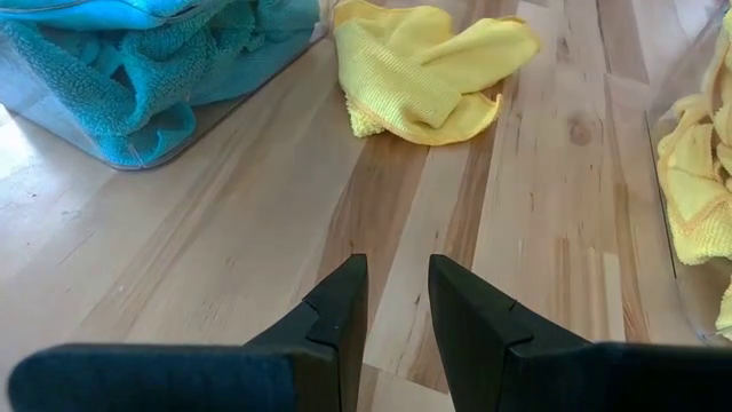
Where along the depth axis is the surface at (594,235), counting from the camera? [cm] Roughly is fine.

23 cm.

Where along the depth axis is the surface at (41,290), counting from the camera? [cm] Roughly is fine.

18 cm.

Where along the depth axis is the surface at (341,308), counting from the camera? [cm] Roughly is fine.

7 cm.

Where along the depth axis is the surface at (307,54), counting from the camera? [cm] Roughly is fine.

31 cm.

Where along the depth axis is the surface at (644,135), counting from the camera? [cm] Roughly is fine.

30 cm.

